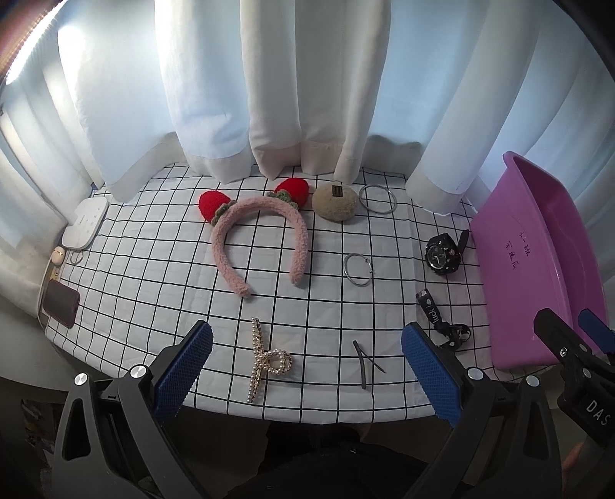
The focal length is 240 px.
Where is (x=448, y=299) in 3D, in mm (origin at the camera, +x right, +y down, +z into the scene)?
(236, 71, 340)

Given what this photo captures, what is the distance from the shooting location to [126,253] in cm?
35.2

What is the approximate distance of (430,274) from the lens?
360 millimetres

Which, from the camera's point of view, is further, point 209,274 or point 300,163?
point 300,163

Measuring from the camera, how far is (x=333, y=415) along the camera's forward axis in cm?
25.3

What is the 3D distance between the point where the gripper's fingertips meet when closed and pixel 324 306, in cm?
20.4

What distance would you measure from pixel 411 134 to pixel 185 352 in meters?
0.466

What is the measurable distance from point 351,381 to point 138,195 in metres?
0.549

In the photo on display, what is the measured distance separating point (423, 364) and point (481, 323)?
0.357 m

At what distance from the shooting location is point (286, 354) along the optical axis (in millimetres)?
286

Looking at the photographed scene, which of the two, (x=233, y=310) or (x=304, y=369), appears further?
(x=233, y=310)

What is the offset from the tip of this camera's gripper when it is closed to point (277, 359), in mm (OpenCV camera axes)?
(-39, 102, 161)

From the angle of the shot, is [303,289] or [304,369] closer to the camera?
[304,369]

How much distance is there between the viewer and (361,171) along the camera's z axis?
460 millimetres

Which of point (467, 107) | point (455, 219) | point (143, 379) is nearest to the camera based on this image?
point (143, 379)

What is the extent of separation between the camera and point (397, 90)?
296 millimetres

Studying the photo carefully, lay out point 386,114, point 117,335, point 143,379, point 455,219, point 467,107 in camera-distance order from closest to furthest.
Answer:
point 143,379
point 467,107
point 117,335
point 386,114
point 455,219

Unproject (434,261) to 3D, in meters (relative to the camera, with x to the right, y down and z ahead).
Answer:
(0.210, 0.008, 0.352)

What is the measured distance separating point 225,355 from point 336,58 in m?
0.440

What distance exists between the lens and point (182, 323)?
30.5 centimetres

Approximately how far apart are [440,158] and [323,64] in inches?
9.21

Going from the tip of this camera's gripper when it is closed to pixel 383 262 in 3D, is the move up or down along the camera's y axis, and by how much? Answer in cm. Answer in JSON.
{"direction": "up", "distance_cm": 2.6}

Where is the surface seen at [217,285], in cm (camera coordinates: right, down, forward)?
(-13.5, 4.3, 33.8)

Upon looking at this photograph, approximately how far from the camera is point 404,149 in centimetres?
40.5

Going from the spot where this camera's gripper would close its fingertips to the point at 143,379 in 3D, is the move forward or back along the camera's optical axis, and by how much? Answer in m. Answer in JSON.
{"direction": "back", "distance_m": 0.073}

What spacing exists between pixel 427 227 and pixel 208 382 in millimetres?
447

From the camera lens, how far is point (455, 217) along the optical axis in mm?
422
